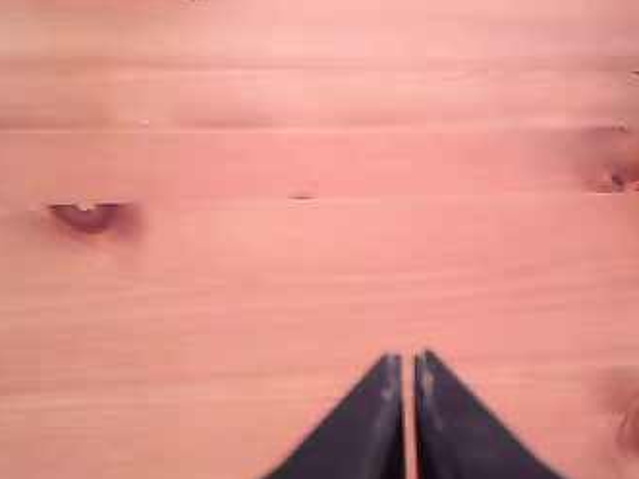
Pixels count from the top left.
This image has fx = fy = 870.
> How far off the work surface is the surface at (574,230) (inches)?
0.0
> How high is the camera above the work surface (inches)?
9.8
